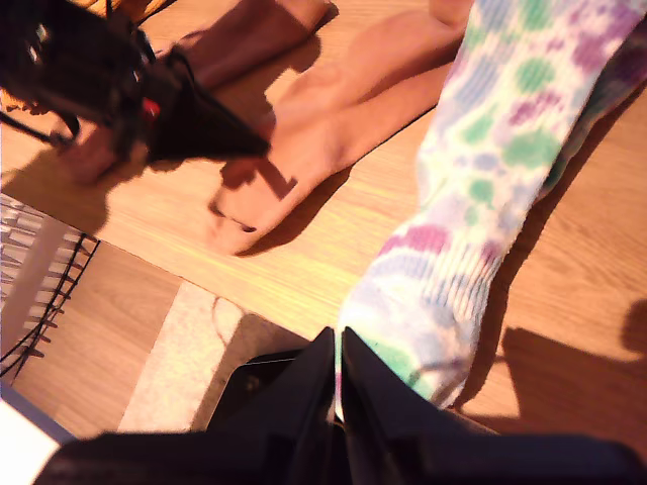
Query: How far off is the blotchy white sock at [474, 192] from whoever took this picture? Tell me briefly.
Result: Estimated at 9.2 inches.
Query: How much is the distance from the spot at [168, 89] to the blotchy white sock at [474, 192]? Tell me briefly.
Result: Just about 7.0 inches.
Query: Tell me how far it is between the spot at [630, 118] and the spot at [374, 331]. Tell me briefly.
Result: They're about 7.6 inches apart.
Query: Along the viewing direction, how far away is the spot at [168, 89]? Tell me briefly.
Result: Roughly 10.2 inches from the viewpoint.
